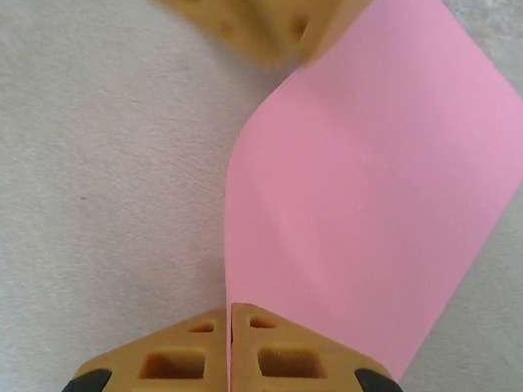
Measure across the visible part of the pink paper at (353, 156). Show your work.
Physical size ≈ 10.6 cm
Edge pixels: (265, 102), (486, 239)
Size in the image = sqrt((486 - 265)^2 + (239 - 102)^2) = 260 px
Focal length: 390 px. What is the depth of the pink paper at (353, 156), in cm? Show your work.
Depth = focal length * physical size / size in the image = 390 * 10.6 / 260 = 15.9 cm
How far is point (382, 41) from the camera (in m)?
0.17
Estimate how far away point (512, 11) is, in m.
0.19
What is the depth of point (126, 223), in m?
0.13
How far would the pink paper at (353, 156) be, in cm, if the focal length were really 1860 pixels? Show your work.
Depth = focal length * physical size / size in the image = 1860 * 10.6 / 260 = 75.8 cm
